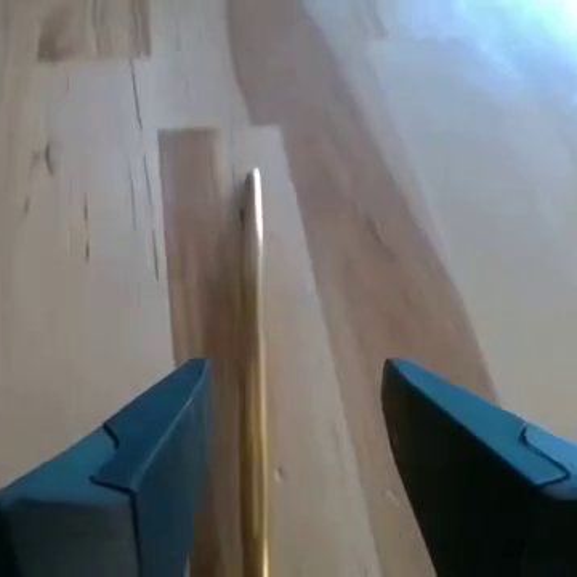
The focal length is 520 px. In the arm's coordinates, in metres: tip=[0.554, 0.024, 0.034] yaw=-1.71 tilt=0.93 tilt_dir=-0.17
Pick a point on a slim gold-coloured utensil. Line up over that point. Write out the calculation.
Slim gold-coloured utensil: at (254, 395)
Going straight down, the gripper lands at: (290, 427)
Error right in the picture ≈ -0.009 m
Error up in the picture ≈ 0.009 m
Picture right, in the arm's axes = (cos(yaw), sin(yaw)) = (cos(-1.71), sin(-1.71)) = (-0.139, -0.990)
Picture up, in the arm's axes = (-sin(yaw), cos(yaw)) = (0.990, -0.139)
Move = error right × picture right + error up × picture up = -0.009 × (-0.139, -0.990) + 0.009 × (0.990, -0.139) = (0.010, 0.008) m
Target = tip + move = (0.554, 0.024) + (0.010, 0.008) = (0.564, 0.032) m
Distance to move = √(0.010² + 0.008²) = 0.013 m
Lined up before moving (within 0.02 m)? 0.013 < 0.02, so yes
